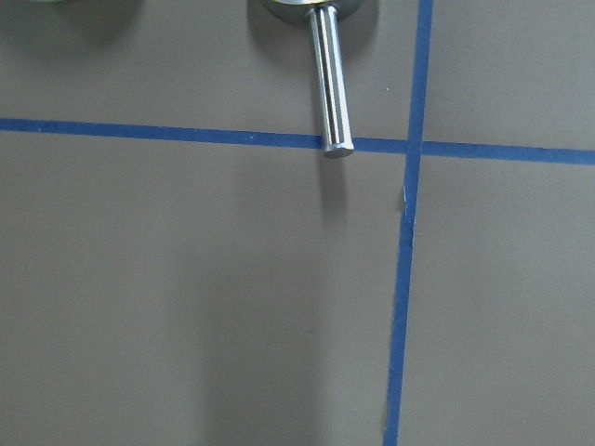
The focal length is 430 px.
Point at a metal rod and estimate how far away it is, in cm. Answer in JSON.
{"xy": [337, 143], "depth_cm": 25.5}
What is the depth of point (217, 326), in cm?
32.1
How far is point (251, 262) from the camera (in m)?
0.320
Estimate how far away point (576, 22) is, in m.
0.301
